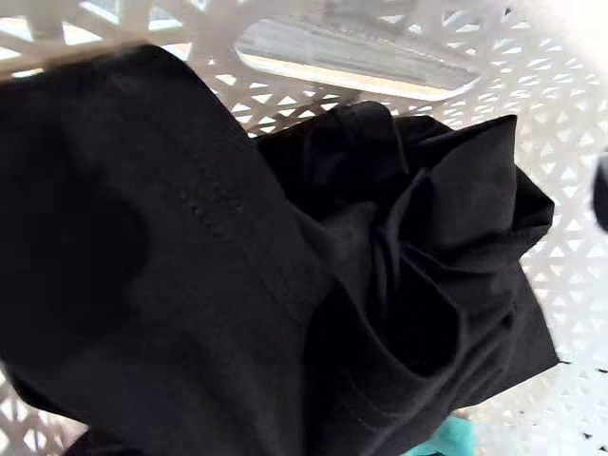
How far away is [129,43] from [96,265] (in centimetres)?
5.4

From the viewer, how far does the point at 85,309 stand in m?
0.039

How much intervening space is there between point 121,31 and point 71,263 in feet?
0.172

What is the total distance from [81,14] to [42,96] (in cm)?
1.9

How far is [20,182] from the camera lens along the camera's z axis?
0.129 feet

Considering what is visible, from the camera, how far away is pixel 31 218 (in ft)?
0.126

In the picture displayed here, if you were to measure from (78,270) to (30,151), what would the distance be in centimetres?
2.5

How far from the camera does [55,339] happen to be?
37 millimetres

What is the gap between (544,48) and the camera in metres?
0.116

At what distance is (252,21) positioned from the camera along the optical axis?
0.260 ft

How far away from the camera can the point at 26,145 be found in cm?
4.7

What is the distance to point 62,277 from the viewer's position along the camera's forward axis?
0.127 feet

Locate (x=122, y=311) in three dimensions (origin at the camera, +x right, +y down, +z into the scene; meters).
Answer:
(-0.027, 0.011, 0.041)

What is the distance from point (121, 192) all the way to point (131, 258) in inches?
0.40

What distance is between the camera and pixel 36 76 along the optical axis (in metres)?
0.051

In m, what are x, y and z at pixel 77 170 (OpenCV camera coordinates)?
(-0.037, -0.010, 0.045)

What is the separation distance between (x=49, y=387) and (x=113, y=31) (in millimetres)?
67

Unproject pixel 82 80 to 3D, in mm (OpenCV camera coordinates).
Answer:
(-41, -28, 51)
